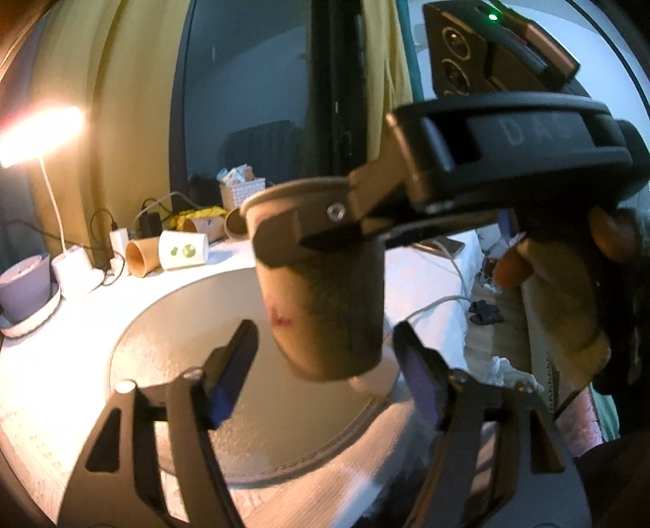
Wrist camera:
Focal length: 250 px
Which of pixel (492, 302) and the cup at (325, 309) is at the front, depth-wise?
cup at (325, 309)

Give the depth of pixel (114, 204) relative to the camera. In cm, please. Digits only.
37.4

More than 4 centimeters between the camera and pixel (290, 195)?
yes

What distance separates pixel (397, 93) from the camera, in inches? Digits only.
39.1

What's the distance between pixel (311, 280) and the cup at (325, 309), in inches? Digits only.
0.5

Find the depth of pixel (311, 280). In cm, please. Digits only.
8.8

